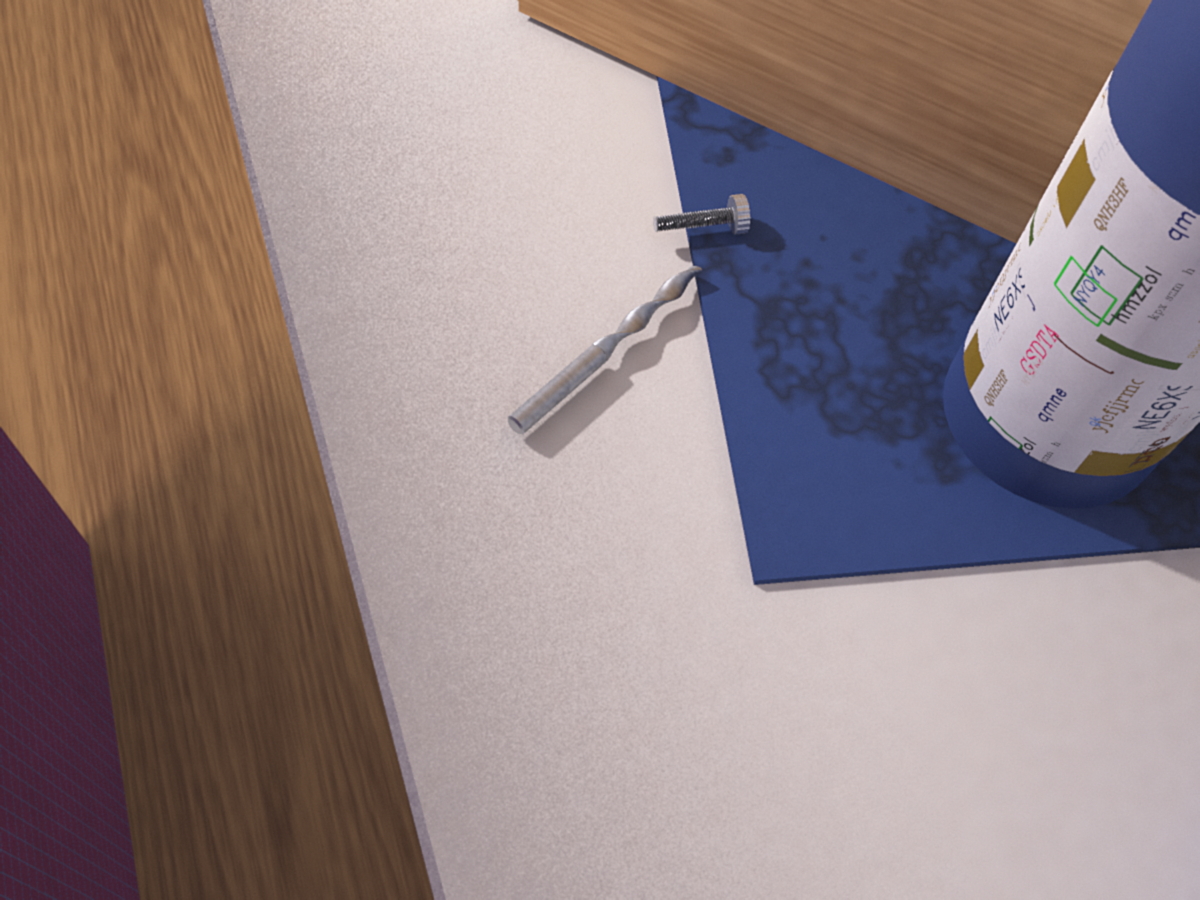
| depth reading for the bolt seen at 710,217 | 11 inches |
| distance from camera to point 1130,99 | 7 inches |
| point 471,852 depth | 9 inches |
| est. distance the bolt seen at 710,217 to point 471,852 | 6 inches |
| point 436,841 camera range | 9 inches |
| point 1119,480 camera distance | 10 inches |
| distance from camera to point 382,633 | 9 inches |
